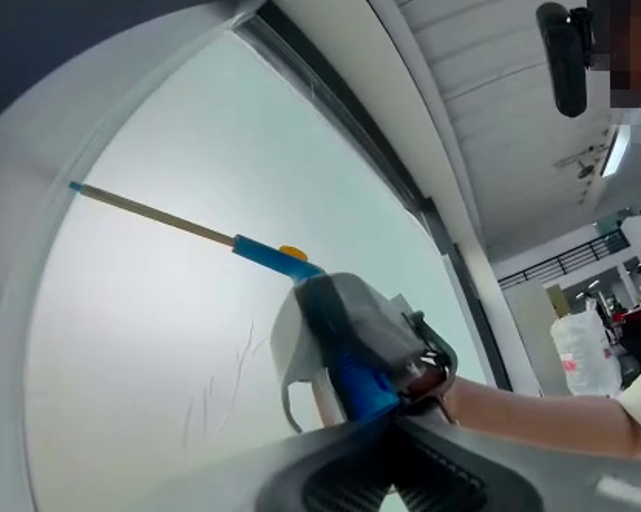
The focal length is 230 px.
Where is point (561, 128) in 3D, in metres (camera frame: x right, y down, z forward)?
(1.925, -1.257, 1.256)

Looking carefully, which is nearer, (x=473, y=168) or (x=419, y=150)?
(x=419, y=150)

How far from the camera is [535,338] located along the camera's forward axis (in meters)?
1.440

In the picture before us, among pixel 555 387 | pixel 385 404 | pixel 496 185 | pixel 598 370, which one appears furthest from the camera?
pixel 496 185

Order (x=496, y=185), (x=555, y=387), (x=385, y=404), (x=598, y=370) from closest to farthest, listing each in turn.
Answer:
(x=385, y=404)
(x=598, y=370)
(x=555, y=387)
(x=496, y=185)

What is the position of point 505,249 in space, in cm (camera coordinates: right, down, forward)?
(277.7, -22.1, 285.1)

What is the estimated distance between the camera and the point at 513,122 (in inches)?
53.35

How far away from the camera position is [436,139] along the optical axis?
1.333 meters

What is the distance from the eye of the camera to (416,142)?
4.478ft

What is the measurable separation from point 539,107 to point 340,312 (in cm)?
229.1

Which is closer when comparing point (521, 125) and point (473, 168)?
point (521, 125)

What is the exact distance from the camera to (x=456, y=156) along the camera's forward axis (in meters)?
1.425

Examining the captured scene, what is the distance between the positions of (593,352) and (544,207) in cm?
246.2

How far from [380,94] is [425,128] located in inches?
14.08

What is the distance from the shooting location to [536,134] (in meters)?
1.380

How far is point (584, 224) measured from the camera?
2.217m

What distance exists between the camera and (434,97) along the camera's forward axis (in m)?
1.119

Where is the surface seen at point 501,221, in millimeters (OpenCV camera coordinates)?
(2166, -528, 2333)

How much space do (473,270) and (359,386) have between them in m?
2.437

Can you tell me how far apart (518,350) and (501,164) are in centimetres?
178.2

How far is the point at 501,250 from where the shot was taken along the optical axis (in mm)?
2892

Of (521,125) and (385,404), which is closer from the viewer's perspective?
(385,404)

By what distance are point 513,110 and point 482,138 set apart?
1.081 ft
